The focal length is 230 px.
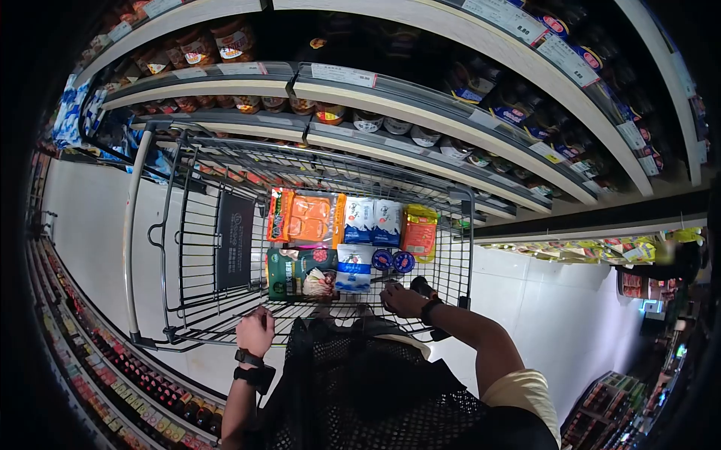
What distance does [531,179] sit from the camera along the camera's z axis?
557 millimetres

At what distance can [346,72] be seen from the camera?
29.7 cm

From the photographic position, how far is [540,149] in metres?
0.359

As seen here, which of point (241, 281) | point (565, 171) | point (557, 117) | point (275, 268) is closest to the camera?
point (557, 117)

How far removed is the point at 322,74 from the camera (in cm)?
30.5

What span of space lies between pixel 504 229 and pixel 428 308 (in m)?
0.682

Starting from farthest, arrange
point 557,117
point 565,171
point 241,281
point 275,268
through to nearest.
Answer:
point 275,268 > point 241,281 > point 565,171 > point 557,117

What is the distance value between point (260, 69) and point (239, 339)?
51.9 cm

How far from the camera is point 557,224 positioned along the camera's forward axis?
60.0 centimetres

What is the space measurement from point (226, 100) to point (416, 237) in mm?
710

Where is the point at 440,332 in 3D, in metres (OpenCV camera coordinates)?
(0.153, 0.241, 0.492)

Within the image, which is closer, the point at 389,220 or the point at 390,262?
the point at 390,262

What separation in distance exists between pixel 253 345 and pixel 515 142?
2.128 ft

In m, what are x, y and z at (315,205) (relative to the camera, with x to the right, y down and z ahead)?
(-0.205, -0.085, 0.765)

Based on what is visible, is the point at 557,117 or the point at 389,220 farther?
the point at 389,220

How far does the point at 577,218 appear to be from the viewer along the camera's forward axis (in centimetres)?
52.7

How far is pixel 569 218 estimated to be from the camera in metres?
0.551

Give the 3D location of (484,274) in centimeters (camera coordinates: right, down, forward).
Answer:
(66.6, 26.9, 128.9)

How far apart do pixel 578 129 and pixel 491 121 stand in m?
0.182

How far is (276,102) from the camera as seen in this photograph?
1.475ft

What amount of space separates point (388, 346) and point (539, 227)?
0.673 metres

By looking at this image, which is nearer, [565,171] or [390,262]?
[565,171]

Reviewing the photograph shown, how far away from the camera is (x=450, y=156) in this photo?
525 millimetres
